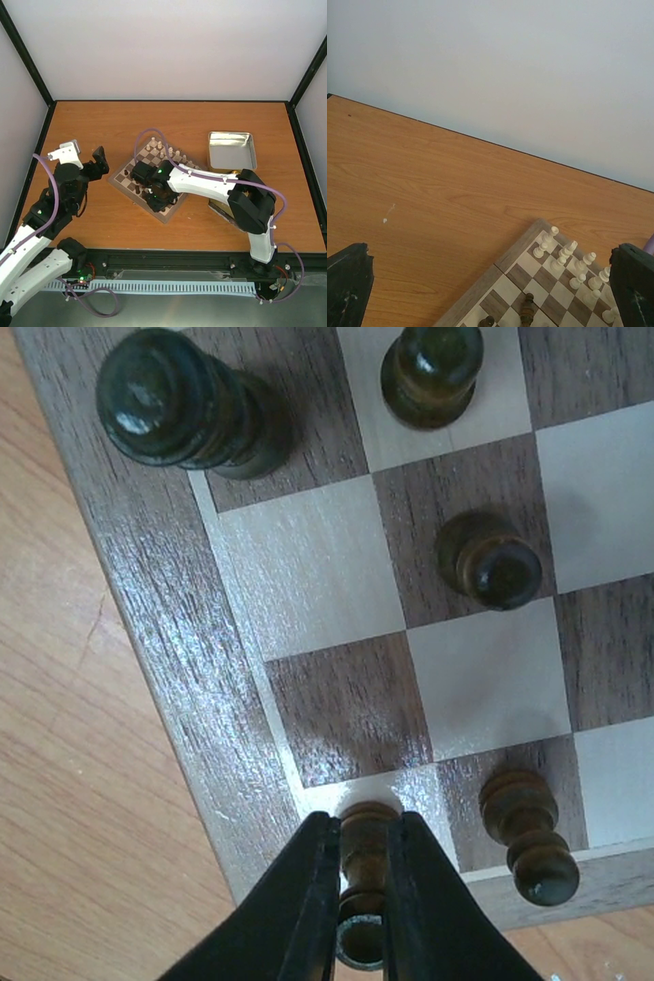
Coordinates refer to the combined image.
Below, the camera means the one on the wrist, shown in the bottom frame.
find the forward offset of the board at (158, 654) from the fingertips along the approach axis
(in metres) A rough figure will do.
0.03 m.
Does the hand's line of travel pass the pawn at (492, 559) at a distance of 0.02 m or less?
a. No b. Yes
a
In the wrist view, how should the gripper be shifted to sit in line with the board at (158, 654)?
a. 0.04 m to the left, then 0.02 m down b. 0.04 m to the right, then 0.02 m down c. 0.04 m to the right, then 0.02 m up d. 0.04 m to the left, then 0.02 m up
d
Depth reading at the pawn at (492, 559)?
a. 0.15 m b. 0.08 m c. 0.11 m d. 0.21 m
b
